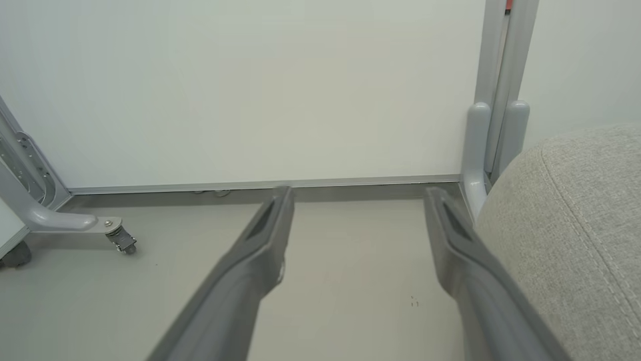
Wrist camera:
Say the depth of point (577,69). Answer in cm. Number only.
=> 49.8
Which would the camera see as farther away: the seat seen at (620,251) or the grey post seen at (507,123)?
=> grey post
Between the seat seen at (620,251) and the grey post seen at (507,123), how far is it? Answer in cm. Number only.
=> 43.9
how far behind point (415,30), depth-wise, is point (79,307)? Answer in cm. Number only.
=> 12.8
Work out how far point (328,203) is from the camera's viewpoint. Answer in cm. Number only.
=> 76.0
